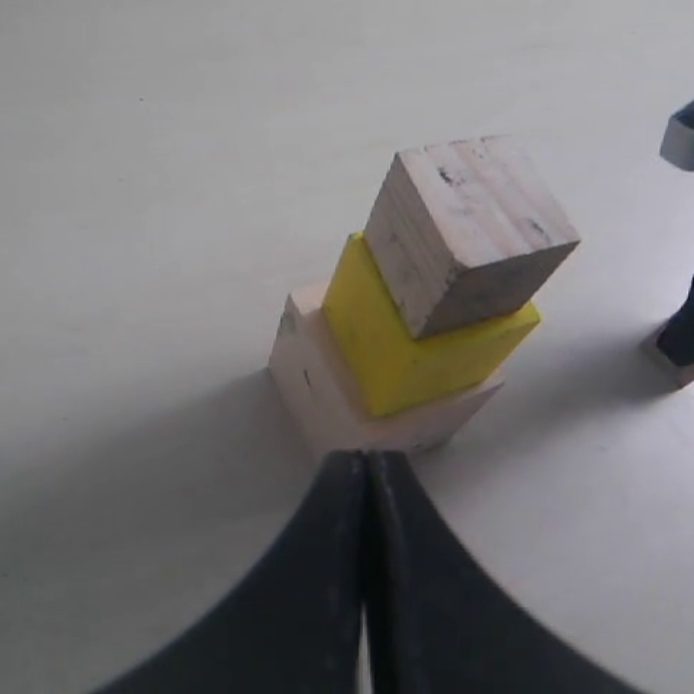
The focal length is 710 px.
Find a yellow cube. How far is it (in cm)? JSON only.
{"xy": [401, 369], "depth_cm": 27.0}
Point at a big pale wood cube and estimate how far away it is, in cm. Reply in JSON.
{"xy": [314, 379], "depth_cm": 33.7}
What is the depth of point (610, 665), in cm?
35.6
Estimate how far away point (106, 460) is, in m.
0.353
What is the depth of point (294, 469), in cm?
37.2
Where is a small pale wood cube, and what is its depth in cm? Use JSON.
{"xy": [469, 232], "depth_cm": 23.1}
